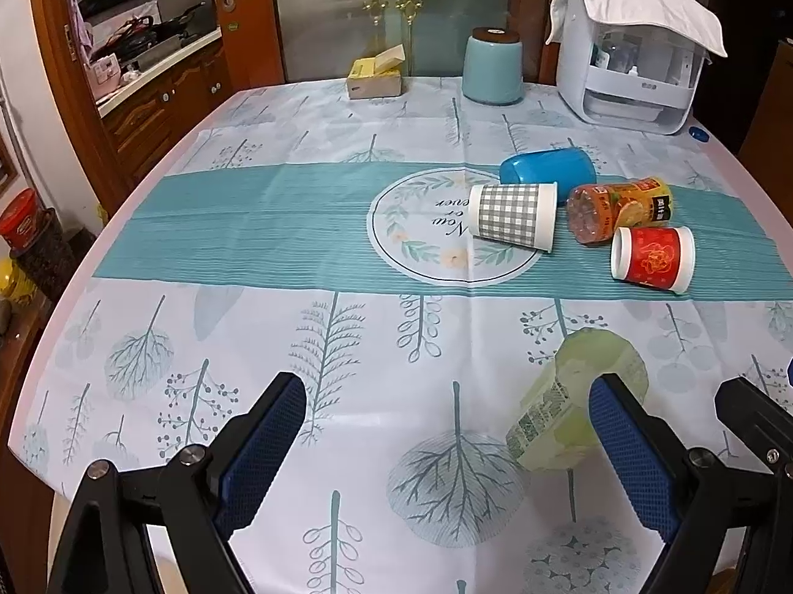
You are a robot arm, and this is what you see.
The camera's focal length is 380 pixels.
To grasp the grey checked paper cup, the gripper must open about 2 in.
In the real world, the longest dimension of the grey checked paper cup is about 3 in.
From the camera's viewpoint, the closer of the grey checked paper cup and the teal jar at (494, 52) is the grey checked paper cup.
